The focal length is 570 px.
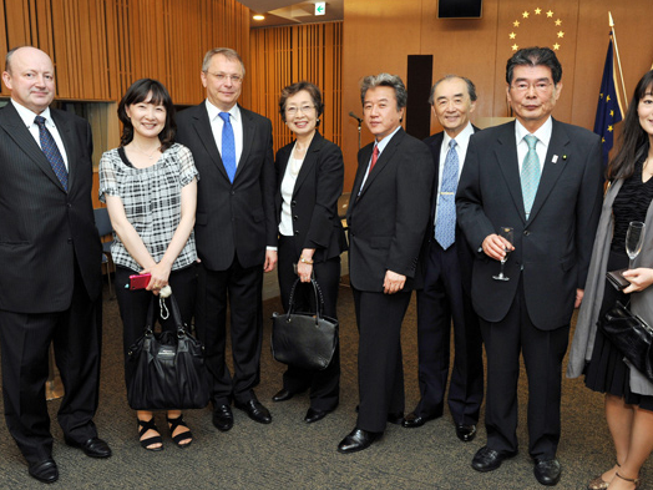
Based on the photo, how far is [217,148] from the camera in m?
3.04

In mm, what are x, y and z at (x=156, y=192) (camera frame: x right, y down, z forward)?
(-828, -255, 2796)

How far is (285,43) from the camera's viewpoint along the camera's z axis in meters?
11.6

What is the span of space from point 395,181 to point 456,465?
57.3 inches

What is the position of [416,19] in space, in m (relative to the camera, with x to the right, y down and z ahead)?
(1.39, -3.47, 8.79)

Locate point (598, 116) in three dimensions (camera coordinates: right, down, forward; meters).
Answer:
(3.61, -1.70, 7.60)

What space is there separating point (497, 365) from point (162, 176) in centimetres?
186

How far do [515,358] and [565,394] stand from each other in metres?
1.32

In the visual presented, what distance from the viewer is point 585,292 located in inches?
99.3

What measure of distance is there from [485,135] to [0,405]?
3.24 meters

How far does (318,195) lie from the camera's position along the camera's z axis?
125 inches

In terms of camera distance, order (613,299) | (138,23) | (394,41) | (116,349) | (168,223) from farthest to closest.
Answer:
1. (394,41)
2. (138,23)
3. (116,349)
4. (168,223)
5. (613,299)

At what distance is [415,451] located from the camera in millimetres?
3018

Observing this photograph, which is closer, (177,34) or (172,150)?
(172,150)

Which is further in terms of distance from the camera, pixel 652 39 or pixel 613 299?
pixel 652 39

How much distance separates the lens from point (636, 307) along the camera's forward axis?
2359 mm

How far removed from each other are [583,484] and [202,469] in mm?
1837

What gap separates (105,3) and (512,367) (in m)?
5.73

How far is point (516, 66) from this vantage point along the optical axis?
2530 mm

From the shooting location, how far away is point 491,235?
2523 millimetres

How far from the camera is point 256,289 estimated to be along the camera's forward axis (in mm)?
3308

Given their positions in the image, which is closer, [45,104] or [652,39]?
[45,104]

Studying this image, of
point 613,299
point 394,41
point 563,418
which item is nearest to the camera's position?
point 613,299
